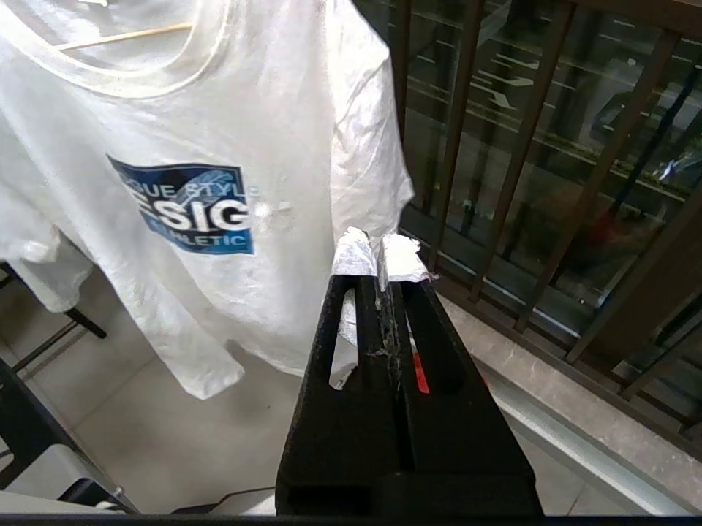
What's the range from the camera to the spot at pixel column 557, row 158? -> 0.807m
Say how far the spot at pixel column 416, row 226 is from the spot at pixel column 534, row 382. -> 0.475m
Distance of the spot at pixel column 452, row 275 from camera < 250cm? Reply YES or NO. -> YES
